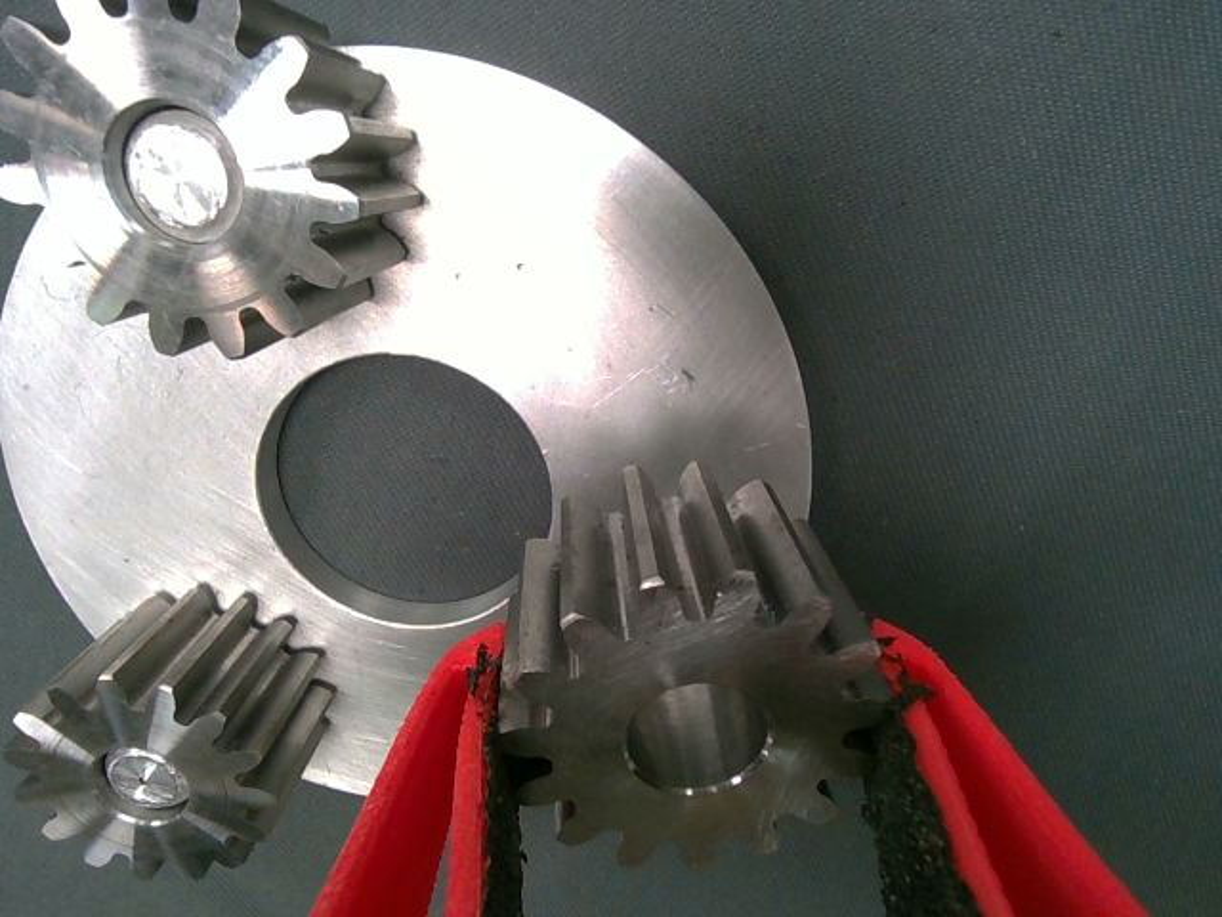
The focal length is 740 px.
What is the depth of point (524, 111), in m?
0.11
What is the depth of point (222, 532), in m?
0.13
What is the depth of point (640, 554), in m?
0.08
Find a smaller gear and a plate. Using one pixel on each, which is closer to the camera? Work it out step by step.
Smaller gear: at (688, 698), depth ≈ 8.3 cm
Plate: at (631, 287), depth ≈ 11.7 cm
Compare the depths: 8.3 < 11.7
Closer to the camera: smaller gear
